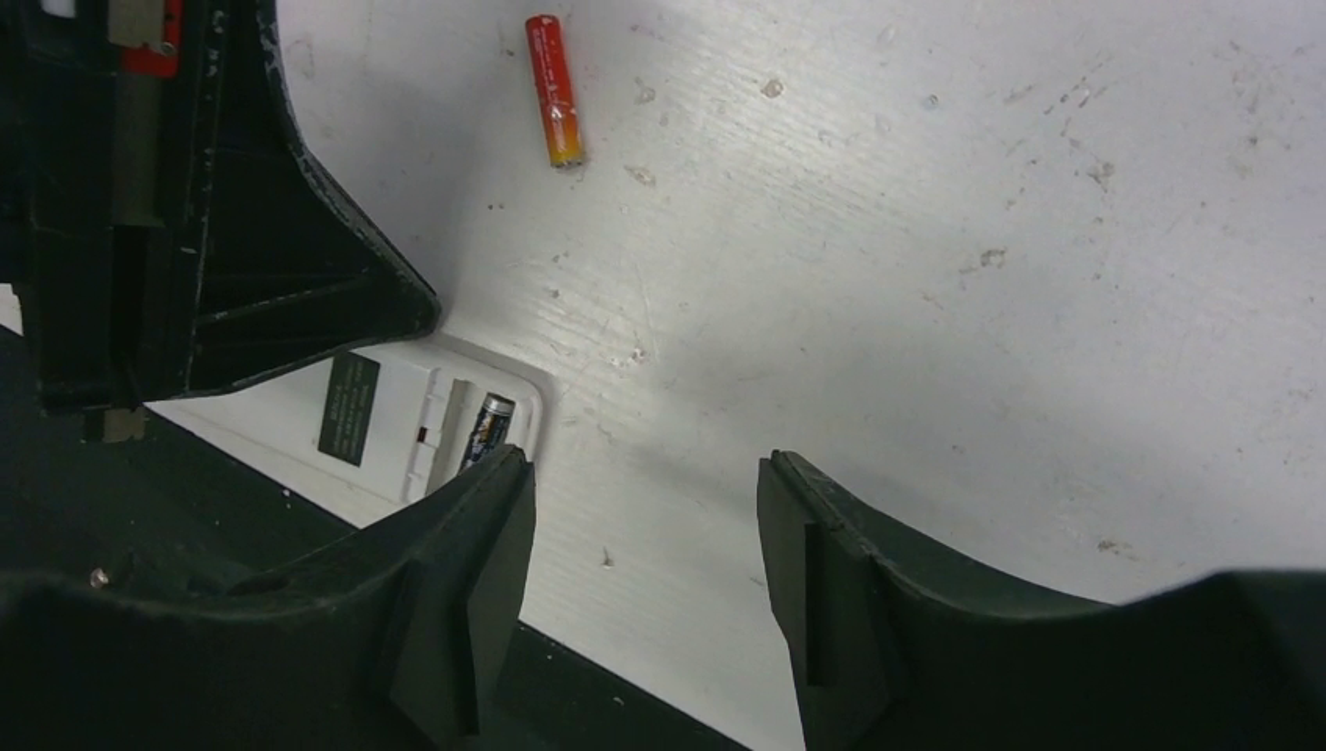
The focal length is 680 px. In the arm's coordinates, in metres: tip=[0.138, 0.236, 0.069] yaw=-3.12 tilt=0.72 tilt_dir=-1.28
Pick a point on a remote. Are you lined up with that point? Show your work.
Remote: at (393, 423)
Going straight down, the gripper lands at: (696, 395)
Error right in the image ≈ -0.094 m
Error up in the image ≈ -0.010 m
Image right, in the arm's axes = (cos(yaw), sin(yaw)) = (cos(-3.12), sin(-3.12)) = (-1.000, -0.022)
Image up, in the arm's axes = (-sin(yaw), cos(yaw)) = (0.022, -1.000)
Move = error right * image right + error up * image up = -0.094 * (-1.000, -0.022) + (-0.010) * (0.022, -1.000) = (0.094, 0.012) m
Target = tip + move = (0.138, 0.236) + (0.094, 0.012) = (0.232, 0.248) m
Distance to move = sqrt(0.094^2 + 0.012^2) = 0.095 m
Lined up (within 0.02 m)? 0.095 >= 0.02, so no
